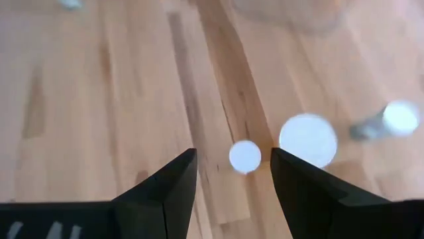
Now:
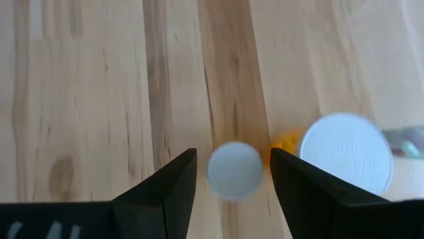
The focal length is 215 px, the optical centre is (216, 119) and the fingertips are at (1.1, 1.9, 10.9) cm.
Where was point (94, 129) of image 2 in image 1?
[157, 149]
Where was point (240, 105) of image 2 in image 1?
[249, 122]
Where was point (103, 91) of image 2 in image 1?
[160, 125]
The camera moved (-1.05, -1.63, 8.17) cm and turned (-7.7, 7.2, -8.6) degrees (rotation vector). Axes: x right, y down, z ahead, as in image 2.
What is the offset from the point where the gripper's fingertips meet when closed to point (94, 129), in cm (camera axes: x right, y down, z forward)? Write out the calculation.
Same point in image 1: (157, 149)
Lens distortion: small
With the camera's turn undone = (157, 149) rotated by (7.7, -7.2, 8.6) degrees = (126, 109)
Disparity in x = 126 - 94 = 32 px
Pixels from centre = 126 - 216 = -90 px
Depth = (focal length * move right - pixels from centre * move ahead) / disparity = (215 * (-1.05) - (-90) * 8.17) / 32 = (-225.75 - (-735.3)) / 32 = 509.55 / 32 = 15.9 cm
Right of the camera = (x - centre x) * depth / focal length = (94 - 216) * 15.9 / 215 = -9.0 cm
Down from the camera = (y - centre y) * depth / focal length = (129 - 119) * 15.9 / 215 = 0.7 cm
From the fingertips = (right, down, depth) - fingertips = (-9.0, 0.7, 15.9) - (1.1, 1.9, 10.9) = (-10.1, -1.2, 5.0) cm
Would closing now pinch that exact spot? no
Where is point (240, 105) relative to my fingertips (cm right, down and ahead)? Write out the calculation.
Same point in image 1: (249, 122)
Lens distortion: small
With the camera's turn undone = (249, 122) rotated by (7.7, -7.2, 8.6) degrees = (223, 96)
Disparity in x = 223 - 240 = -17 px
Pixels from centre = 223 - 216 = 7 px
Depth = (focal length * move right - pixels from centre * move ahead) / disparity = (215 * (-1.05) - 7 * 8.17) / (-17) = (-225.75 - 57.19) / (-17) = -282.94 / (-17) = 16.6 cm
Right of the camera = (x - centre x) * depth / focal length = (240 - 216) * 16.6 / 215 = 1.9 cm
Down from the camera = (y - centre y) * depth / focal length = (105 - 119) * 16.6 / 215 = -1.1 cm
From the fingertips = (right, down, depth) - fingertips = (1.9, -1.1, 16.6) - (1.1, 1.9, 10.9) = (0.8, -3.0, 5.7) cm
Would closing now pinch that exact spot? no
